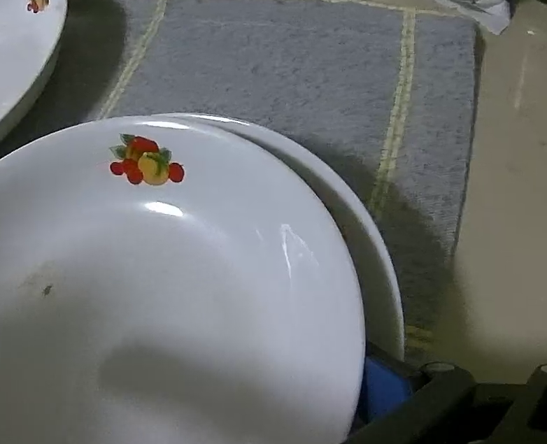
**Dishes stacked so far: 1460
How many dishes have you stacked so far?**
1460 dishes

**Can you tell how far the grey mat at [285, 54] is from the camera, in mm? Answer in a sentence.**
Its depth is about 250 mm.

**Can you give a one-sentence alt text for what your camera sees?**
White dishes, decorated with small fruit designs, rest on a grey cloth with yellow stripes.

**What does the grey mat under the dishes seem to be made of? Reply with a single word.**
Fabric

**Estimate depth: the spot at pixel [272, 396]. (Unit: mm) Tell me briefly.**
Roughly 139 mm from the viewpoint.

**Estimate depth: the large white plate at [124, 291]. (Unit: mm) Answer in a sentence.**
I'd estimate 172 mm.

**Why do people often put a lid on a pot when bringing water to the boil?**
A lid traps heat and steam, so the water boils sooner and less energy is used.

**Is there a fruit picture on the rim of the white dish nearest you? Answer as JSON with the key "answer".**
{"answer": "yes"}

